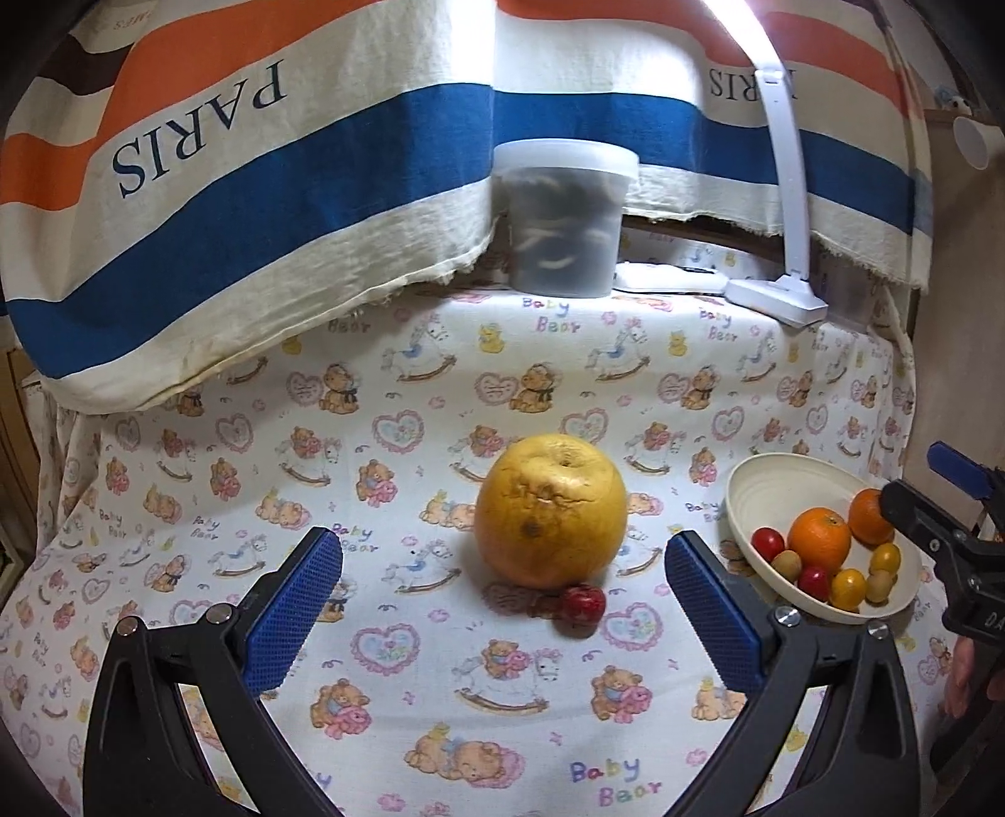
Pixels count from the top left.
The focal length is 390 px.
Of the left or right border of the picture, which does the striped cloth near (218, 177) sit nearer to?

left

Would it be wrong to say the part of the striped cloth near (218, 177) is in the left half of the picture?

no

For the sentence 'the red fruit near (584, 603) is ___ than the large yellow pomelo-like fruit near (553, 503)', which word would give a correct statement, smaller or bigger?

smaller

